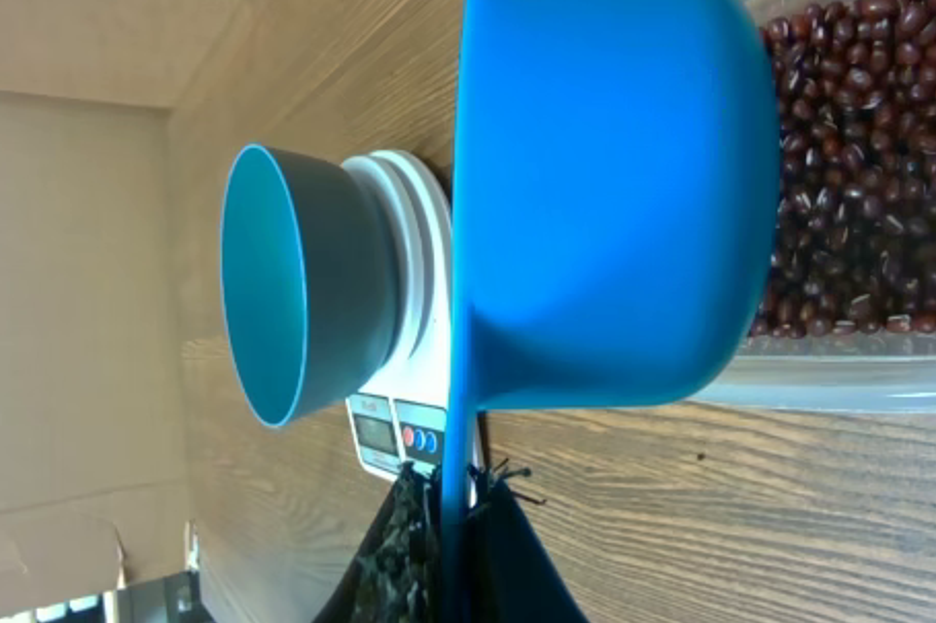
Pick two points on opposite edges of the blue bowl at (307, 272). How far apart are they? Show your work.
Physical size ≈ 13.8 cm
Edges: (309, 157), (309, 412)
Apparent size = 412 − 157 = 255 px
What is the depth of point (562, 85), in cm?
9.1
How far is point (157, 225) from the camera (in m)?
1.11
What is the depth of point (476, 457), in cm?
38.8
